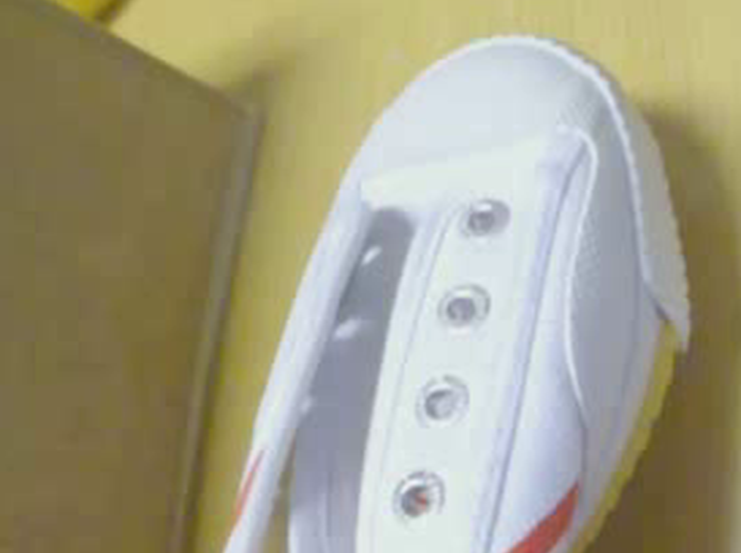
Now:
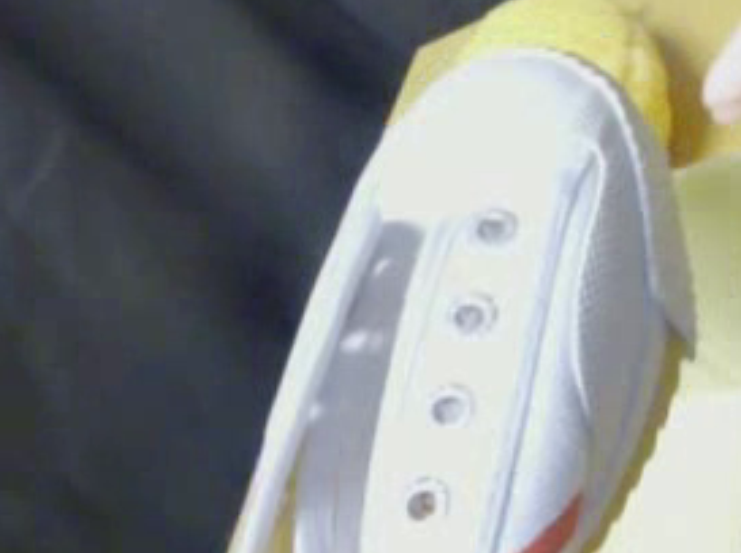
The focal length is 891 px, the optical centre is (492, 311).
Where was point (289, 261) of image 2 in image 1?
out of view
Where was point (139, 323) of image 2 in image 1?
out of view
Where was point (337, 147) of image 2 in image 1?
out of view
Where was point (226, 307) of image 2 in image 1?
out of view
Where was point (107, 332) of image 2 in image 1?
out of view
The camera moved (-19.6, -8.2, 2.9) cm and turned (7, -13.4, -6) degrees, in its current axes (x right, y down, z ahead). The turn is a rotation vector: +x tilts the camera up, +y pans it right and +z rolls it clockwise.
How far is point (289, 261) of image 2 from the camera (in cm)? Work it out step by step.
Same point in image 1: out of view, so can't triangulate
Depth ≈ 90.3 cm
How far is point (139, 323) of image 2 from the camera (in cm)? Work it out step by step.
Same point in image 1: out of view, so can't triangulate
Depth ≈ 78.3 cm
